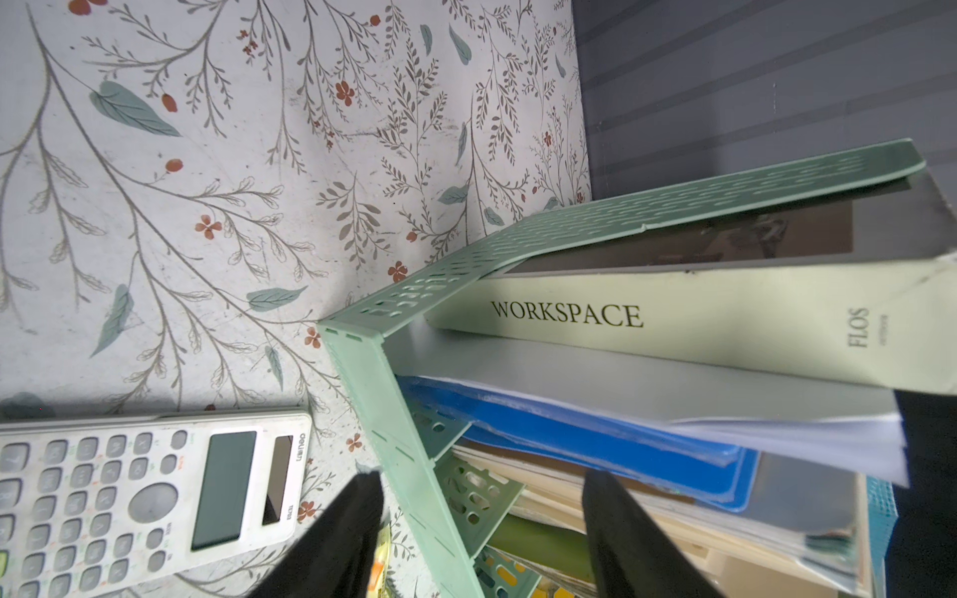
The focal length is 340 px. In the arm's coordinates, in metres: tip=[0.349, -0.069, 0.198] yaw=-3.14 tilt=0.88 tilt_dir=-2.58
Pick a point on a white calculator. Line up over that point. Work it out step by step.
White calculator: at (134, 499)
Where the gripper would land: (282, 370)
Error right in the picture ≈ -0.071 m
Error up in the picture ≈ -0.047 m
Picture right, in the arm's axes = (cos(yaw), sin(yaw)) = (cos(-3.14), sin(-3.14)) = (-1.000, -0.002)
Picture up, in the arm's axes = (-sin(yaw), cos(yaw)) = (0.002, -1.000)
Move = error right × picture right + error up × picture up = -0.071 × (-1.000, -0.002) + (-0.047) × (0.002, -1.000) = (0.071, 0.047) m
Goal = tip + move = (0.349, -0.069) + (0.071, 0.047) = (0.420, -0.022) m
Length of the move = √(0.071² + 0.047²) = 0.085 m
Lined up before the move (within 0.02 m)? 0.085 ≥ 0.02, so no
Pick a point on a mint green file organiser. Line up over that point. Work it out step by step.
Mint green file organiser: at (463, 497)
Where the gripper would land: (282, 370)
Error right in the picture ≈ 0.113 m
Error up in the picture ≈ -0.107 m
Picture right, in the arm's axes = (cos(yaw), sin(yaw)) = (cos(-3.14), sin(-3.14)) = (-1.000, -0.002)
Picture up, in the arm's axes = (-sin(yaw), cos(yaw)) = (0.002, -1.000)
Move = error right × picture right + error up × picture up = 0.113 × (-1.000, -0.002) + (-0.107) × (0.002, -1.000) = (-0.113, 0.107) m
Goal = tip + move = (0.349, -0.069) + (-0.113, 0.107) = (0.236, 0.038) m
Length of the move = √((-0.113)² + 0.107²) = 0.156 m
Lined up before the move (within 0.02 m)? 0.156 ≥ 0.02, so no
